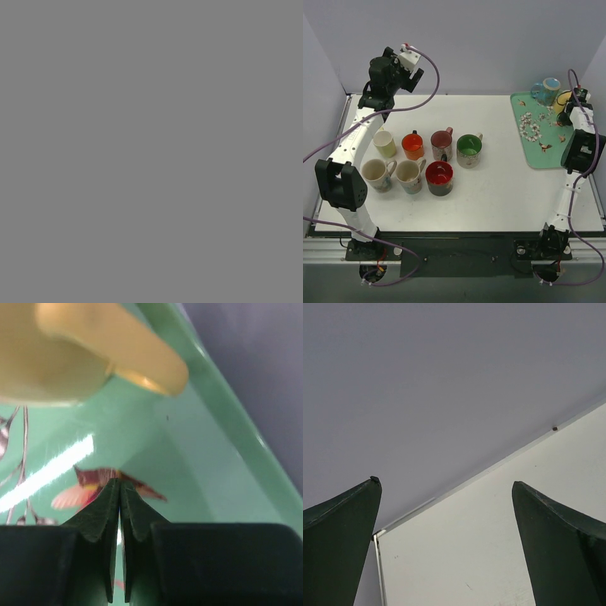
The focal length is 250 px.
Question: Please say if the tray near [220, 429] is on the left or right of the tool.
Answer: Right

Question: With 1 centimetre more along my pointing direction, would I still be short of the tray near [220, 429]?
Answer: Yes

